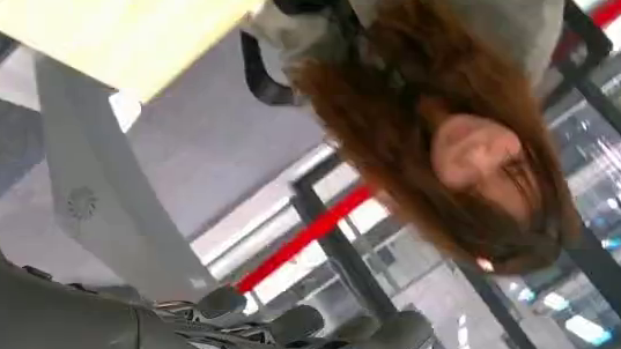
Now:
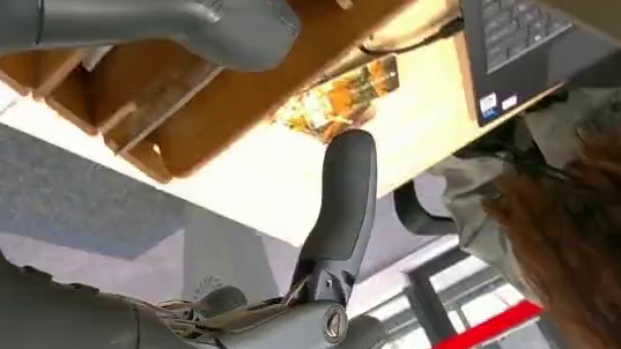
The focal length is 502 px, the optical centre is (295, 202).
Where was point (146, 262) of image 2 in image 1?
[14, 199]
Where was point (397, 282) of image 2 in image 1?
[283, 193]
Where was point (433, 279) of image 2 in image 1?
[316, 188]
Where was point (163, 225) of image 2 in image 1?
[26, 153]
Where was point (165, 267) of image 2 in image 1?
[36, 202]
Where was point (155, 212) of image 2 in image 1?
[14, 137]
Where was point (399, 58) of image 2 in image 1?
out of view
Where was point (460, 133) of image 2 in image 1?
out of view
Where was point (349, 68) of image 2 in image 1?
out of view
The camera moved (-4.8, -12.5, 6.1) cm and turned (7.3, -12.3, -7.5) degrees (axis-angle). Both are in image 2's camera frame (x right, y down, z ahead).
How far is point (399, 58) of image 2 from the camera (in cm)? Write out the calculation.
Match in image 1: out of view, so can't triangulate
Depth: about 41.9 cm
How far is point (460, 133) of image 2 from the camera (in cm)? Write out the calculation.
Match in image 1: out of view, so can't triangulate
Depth: about 57.9 cm
